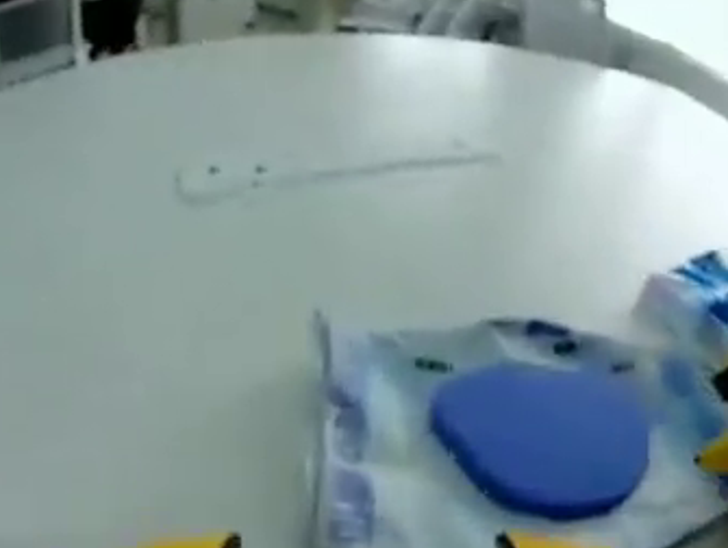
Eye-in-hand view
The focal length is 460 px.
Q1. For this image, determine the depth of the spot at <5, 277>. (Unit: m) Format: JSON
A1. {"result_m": 0.227}

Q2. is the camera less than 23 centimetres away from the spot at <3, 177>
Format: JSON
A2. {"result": false}

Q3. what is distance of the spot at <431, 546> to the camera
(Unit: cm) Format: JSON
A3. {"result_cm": 13.2}

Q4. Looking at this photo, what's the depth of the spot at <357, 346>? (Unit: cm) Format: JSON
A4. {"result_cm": 19.4}

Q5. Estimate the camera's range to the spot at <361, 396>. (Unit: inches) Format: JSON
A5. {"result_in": 6.9}

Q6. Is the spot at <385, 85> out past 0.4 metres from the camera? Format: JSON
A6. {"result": true}

